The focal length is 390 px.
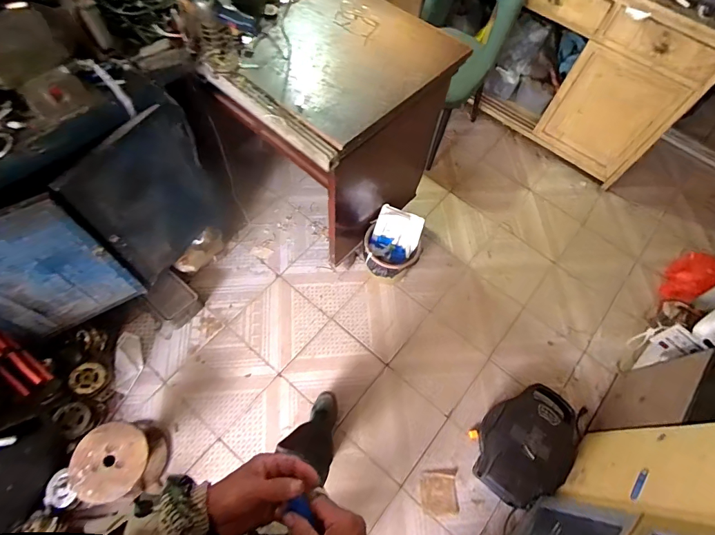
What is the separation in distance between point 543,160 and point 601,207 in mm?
370

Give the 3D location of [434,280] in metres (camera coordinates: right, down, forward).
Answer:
(0.340, 0.056, 1.714)

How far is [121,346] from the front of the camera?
1489 mm

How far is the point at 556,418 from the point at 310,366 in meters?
0.939

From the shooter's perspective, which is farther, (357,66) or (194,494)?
(357,66)

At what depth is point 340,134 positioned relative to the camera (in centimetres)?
100.3

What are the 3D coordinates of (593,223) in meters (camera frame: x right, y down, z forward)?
(1.165, -0.216, 1.915)

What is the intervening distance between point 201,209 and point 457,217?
1154 millimetres

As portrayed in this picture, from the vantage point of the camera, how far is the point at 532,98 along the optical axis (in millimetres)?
2059

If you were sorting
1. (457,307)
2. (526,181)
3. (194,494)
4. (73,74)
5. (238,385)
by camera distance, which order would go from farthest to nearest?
(526,181) → (457,307) → (238,385) → (73,74) → (194,494)

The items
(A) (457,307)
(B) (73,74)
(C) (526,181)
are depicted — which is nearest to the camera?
(B) (73,74)

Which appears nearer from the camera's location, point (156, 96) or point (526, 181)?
point (156, 96)

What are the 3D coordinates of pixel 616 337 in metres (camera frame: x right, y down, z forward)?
(1.143, 0.309, 1.714)

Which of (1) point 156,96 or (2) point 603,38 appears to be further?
(2) point 603,38

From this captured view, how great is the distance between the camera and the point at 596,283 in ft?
6.002

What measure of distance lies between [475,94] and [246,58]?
1.302 metres

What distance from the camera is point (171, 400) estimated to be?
4.749ft

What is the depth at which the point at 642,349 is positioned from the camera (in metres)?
1.652

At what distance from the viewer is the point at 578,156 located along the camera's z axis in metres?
1.997

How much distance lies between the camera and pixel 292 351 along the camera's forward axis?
1.555m

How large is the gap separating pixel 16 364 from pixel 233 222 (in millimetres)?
877

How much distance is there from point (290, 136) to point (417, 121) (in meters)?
0.545

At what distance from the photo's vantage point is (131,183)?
1.118 m
